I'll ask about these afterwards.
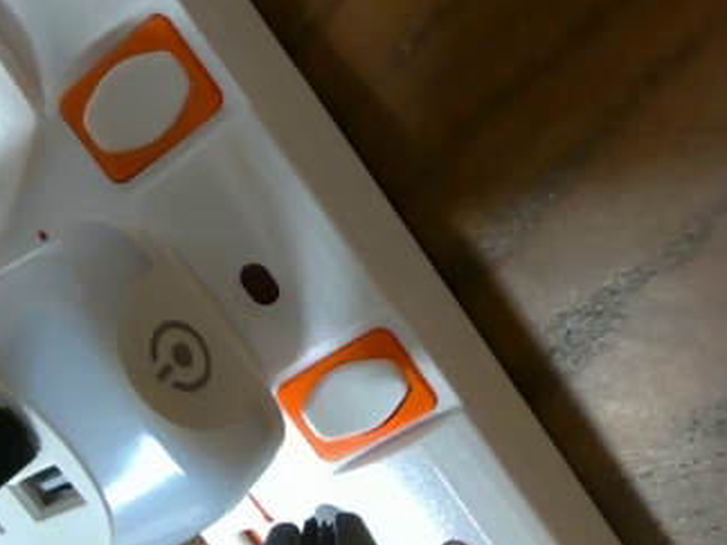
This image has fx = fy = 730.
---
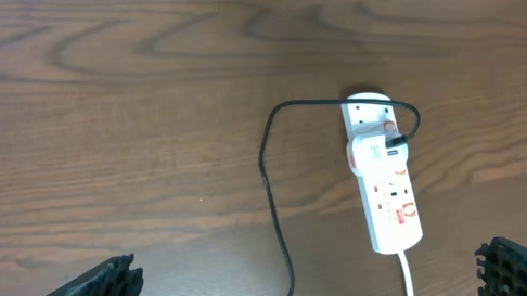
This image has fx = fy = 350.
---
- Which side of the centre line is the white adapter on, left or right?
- right
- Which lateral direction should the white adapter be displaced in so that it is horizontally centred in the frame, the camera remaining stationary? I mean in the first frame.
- right
